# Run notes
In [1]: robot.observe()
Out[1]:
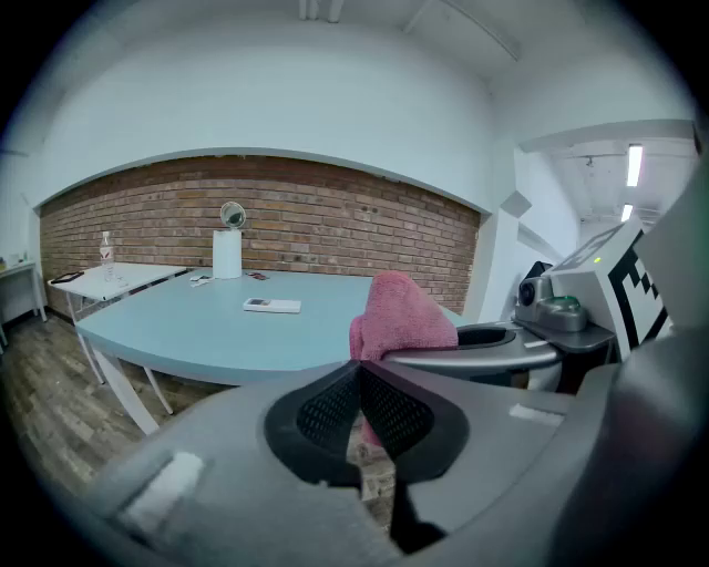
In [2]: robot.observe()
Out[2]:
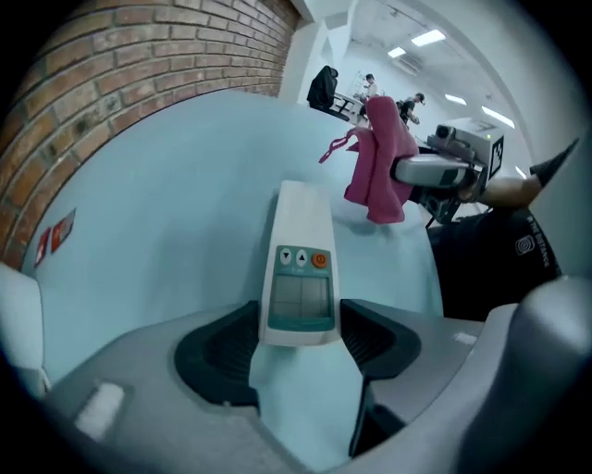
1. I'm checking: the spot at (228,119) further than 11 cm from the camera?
Yes
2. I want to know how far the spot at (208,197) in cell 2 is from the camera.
About 13.9 cm
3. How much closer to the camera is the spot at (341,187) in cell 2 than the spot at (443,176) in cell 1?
75.7 cm
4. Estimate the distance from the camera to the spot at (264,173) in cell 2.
About 18.0 cm
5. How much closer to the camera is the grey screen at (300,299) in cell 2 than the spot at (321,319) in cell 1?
34.0 cm
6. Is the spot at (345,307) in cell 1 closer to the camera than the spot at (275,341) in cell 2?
No
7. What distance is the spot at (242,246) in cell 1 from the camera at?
About 84.0 cm
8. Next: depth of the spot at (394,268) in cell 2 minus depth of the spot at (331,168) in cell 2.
About -7.4 cm
